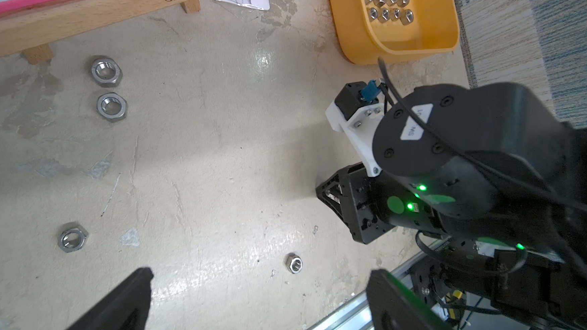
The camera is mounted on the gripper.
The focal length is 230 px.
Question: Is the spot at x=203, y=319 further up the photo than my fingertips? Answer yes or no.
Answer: No

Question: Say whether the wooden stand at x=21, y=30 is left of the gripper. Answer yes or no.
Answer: Yes

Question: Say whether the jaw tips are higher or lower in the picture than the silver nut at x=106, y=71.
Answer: Lower

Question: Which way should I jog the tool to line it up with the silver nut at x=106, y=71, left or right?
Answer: Left

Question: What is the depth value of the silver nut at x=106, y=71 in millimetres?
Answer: 225 mm

